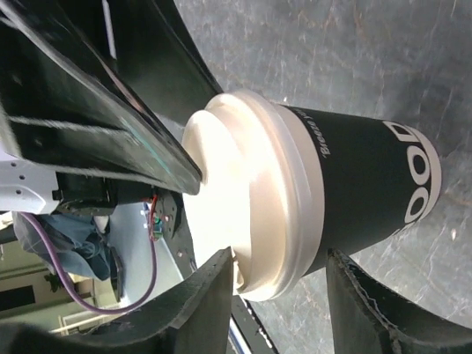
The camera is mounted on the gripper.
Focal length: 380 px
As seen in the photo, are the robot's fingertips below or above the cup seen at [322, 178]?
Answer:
Below.
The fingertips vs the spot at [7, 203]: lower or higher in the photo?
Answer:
Lower.
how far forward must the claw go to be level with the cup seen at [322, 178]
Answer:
0.017 m.
